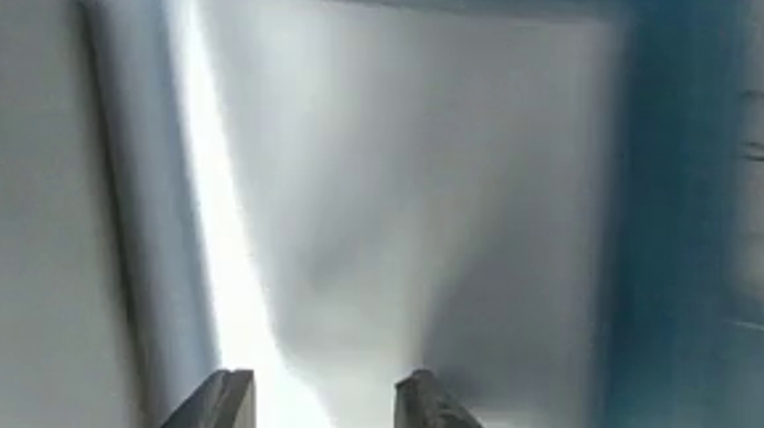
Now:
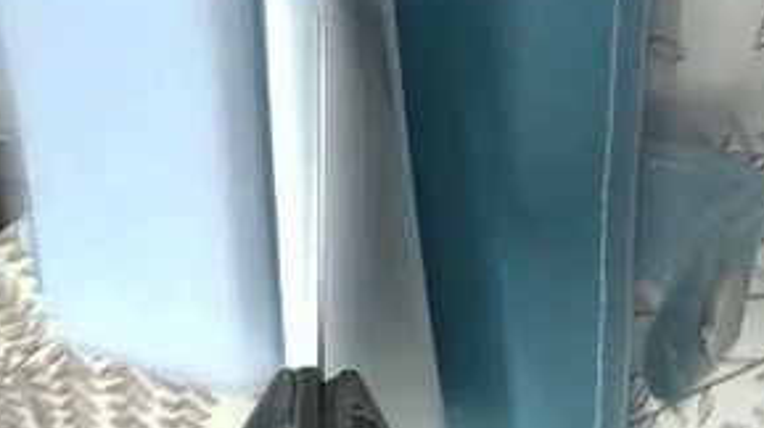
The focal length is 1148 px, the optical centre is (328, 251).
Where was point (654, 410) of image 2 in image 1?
out of view
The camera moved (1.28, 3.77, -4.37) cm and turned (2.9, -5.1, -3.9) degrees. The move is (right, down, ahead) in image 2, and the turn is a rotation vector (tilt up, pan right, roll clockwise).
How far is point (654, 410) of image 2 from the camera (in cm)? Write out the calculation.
In image 1: out of view, so can't triangulate
Depth ~ 17.9 cm
